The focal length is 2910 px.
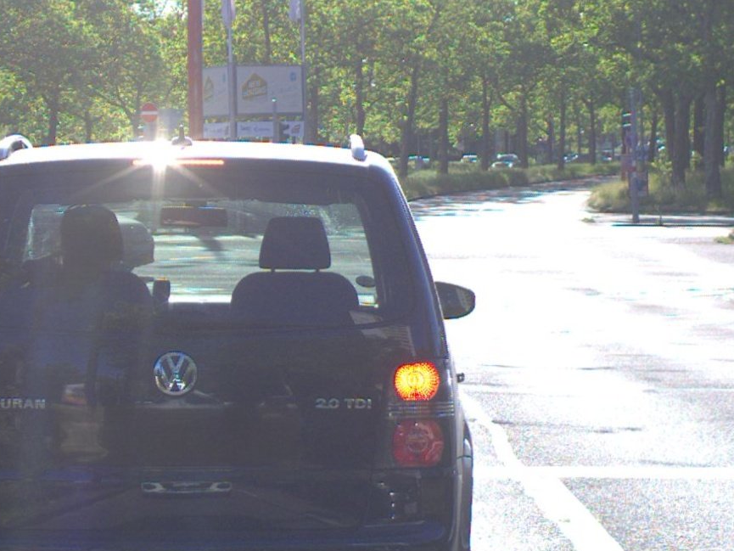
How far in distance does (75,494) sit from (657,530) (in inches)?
202

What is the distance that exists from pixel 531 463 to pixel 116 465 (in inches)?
306

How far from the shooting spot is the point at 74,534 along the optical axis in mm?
7990

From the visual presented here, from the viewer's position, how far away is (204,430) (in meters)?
8.03

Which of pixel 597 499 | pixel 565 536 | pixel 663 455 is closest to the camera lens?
pixel 565 536

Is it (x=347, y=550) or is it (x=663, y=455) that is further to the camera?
(x=663, y=455)

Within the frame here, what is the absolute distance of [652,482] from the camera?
14728 mm

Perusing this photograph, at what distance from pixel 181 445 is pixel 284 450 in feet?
0.95

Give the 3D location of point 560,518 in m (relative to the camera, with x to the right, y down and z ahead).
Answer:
(0.88, 1.10, 13.27)

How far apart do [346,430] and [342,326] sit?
0.93ft

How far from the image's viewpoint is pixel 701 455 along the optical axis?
53.4 ft

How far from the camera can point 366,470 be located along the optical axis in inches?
319

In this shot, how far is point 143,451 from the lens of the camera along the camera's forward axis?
8.01 meters

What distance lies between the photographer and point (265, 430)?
26.5 ft

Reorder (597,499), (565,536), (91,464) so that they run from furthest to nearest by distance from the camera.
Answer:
(597,499) > (565,536) > (91,464)

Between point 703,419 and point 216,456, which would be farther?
point 703,419

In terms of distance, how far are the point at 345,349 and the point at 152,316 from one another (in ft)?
6.04

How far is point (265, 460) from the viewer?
8037 millimetres

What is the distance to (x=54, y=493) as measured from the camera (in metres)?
8.03

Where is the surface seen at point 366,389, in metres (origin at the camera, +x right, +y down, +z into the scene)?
(0.00, 0.31, 8.03)

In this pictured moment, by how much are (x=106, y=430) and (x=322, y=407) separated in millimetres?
674

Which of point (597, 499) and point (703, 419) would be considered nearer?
point (597, 499)

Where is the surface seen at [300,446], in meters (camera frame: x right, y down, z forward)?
(-0.18, 0.46, 7.98)
